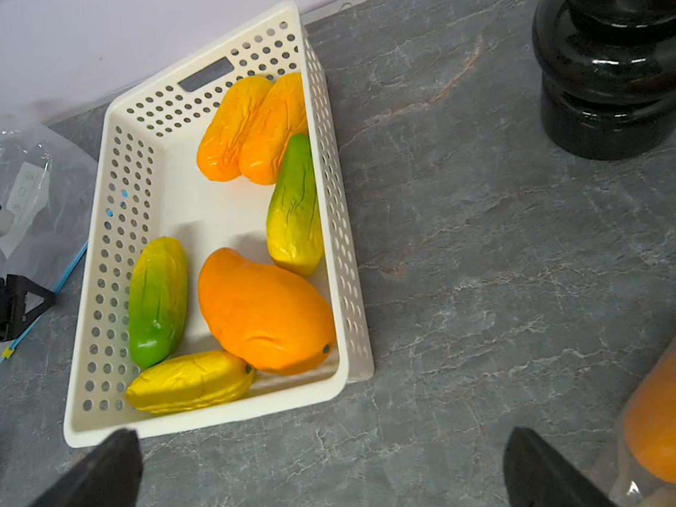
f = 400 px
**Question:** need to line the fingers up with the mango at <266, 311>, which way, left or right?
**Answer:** left

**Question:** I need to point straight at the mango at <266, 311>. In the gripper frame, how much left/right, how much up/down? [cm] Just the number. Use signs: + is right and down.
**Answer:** -4, 10

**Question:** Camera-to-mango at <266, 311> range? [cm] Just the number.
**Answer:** 30

